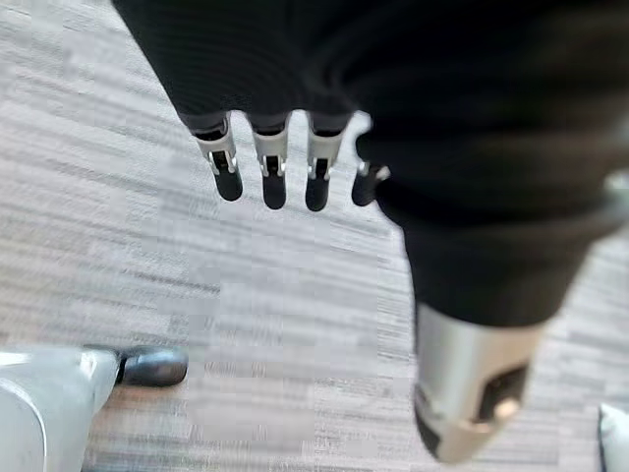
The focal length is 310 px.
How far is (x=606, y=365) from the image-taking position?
2.888ft

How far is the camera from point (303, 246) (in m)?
0.64

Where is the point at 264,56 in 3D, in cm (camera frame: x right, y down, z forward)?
(-1.2, -4.1, 6.4)

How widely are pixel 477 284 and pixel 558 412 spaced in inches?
41.11

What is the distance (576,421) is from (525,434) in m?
0.19

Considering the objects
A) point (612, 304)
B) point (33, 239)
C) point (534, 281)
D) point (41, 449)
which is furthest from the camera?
point (612, 304)

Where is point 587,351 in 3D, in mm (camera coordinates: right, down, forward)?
(746, 275, 861)

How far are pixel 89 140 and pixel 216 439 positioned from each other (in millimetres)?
577

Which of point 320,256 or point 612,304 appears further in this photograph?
point 612,304

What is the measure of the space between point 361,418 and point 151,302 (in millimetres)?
465

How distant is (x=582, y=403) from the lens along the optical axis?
83.5 cm

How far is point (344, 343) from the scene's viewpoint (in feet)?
2.10

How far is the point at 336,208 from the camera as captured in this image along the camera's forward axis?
2.209 ft

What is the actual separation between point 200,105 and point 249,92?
0.061 ft

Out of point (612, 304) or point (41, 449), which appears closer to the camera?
point (41, 449)

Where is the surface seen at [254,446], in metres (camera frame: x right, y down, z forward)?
(-0.122, 0.354, 0.565)

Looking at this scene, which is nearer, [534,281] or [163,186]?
[534,281]

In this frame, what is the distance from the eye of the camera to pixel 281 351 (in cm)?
60.0

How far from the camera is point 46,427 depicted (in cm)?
22.6

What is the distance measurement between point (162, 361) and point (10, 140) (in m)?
0.45

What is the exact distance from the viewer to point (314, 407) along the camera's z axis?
1.992ft

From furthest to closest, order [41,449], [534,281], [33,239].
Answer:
[33,239]
[41,449]
[534,281]

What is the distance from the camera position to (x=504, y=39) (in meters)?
0.04
